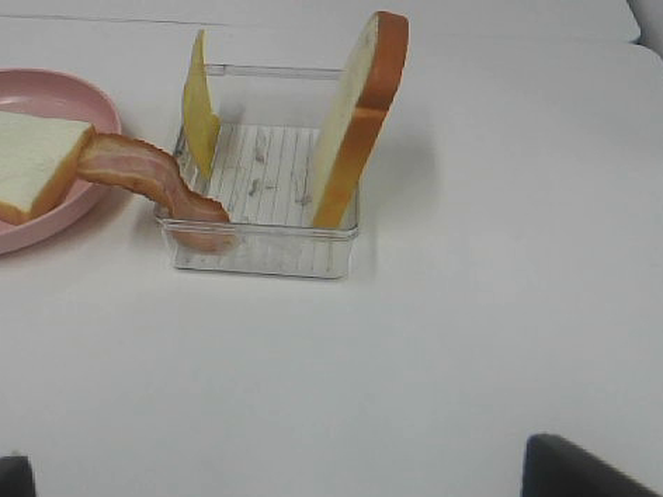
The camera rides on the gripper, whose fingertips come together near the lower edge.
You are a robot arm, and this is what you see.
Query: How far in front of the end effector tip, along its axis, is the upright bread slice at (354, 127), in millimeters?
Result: 328
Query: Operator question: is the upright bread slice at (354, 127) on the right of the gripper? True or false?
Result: True
